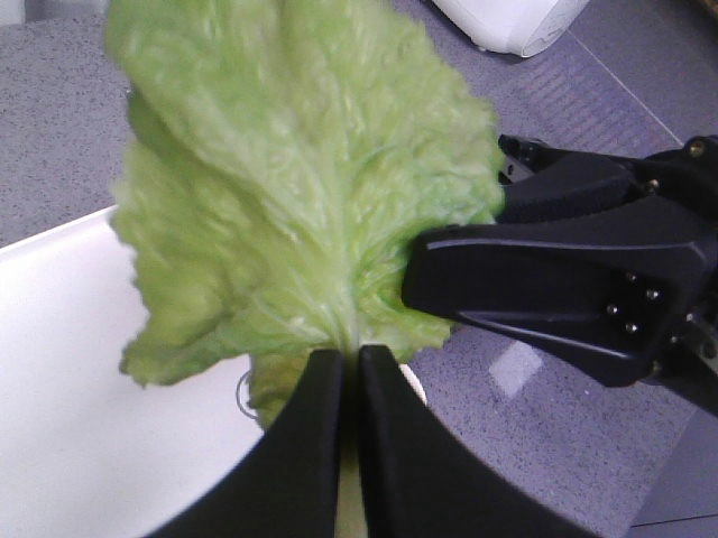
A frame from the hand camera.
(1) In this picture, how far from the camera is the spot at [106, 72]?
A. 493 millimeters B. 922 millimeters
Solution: A.
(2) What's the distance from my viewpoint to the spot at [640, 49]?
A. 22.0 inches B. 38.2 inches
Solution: B.
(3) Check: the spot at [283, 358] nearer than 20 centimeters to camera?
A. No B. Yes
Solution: B.
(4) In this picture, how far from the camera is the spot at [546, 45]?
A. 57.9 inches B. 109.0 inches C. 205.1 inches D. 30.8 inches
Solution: D.
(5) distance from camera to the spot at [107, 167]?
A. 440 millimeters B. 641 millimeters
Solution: A.
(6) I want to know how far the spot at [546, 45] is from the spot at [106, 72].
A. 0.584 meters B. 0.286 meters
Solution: A.
